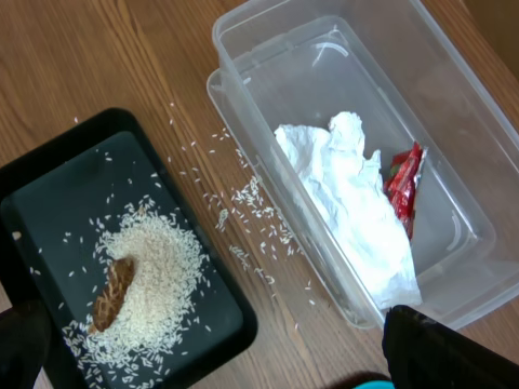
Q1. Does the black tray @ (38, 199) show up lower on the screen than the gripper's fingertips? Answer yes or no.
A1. No.

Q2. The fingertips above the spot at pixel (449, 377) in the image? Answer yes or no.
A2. Yes.

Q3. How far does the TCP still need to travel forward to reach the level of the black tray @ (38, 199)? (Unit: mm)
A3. 266 mm more.

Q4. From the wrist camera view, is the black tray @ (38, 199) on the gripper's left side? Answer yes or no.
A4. yes

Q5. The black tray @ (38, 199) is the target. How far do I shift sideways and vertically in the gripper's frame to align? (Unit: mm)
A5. Move 194 mm to the left and 97 mm down.

